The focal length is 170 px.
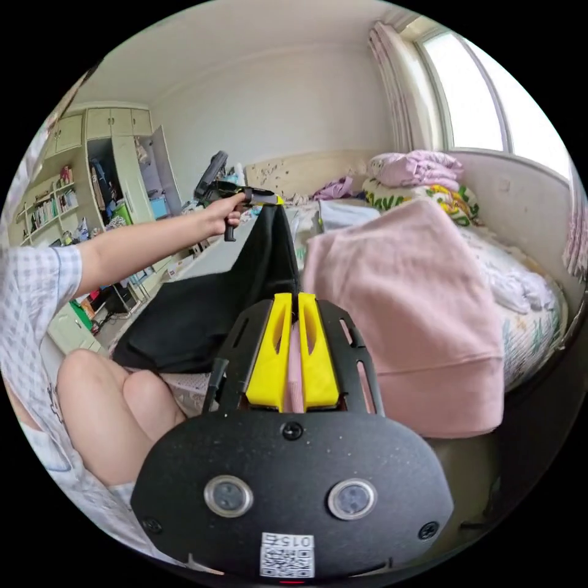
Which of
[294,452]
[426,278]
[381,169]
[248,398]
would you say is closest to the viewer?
[294,452]

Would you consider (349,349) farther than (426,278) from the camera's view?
No

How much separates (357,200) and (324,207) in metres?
1.091

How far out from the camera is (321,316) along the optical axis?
0.097 m

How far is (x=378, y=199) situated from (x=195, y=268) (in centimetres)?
127.7

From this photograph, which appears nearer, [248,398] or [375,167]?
[248,398]

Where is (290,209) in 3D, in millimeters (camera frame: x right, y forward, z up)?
(-35, 1505, 840)

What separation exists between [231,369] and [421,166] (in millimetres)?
1190

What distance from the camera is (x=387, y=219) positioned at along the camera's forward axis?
0.255m

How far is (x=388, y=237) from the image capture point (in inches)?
9.31

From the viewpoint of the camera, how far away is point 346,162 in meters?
1.663

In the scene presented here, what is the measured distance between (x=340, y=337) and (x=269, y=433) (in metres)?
0.055

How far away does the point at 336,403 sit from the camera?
58 millimetres

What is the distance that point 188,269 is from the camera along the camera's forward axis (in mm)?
707

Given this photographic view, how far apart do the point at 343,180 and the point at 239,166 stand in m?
1.325

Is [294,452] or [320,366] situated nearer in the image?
[294,452]

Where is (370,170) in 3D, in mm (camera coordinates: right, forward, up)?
(665, 1180, 1121)

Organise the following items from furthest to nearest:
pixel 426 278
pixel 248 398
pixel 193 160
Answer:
1. pixel 193 160
2. pixel 426 278
3. pixel 248 398

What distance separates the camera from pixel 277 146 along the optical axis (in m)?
1.636

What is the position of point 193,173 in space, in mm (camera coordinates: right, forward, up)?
(-1446, 1825, 1793)

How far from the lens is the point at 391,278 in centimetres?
20.4

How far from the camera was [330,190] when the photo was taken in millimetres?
1649

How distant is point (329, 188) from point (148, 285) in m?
2.548
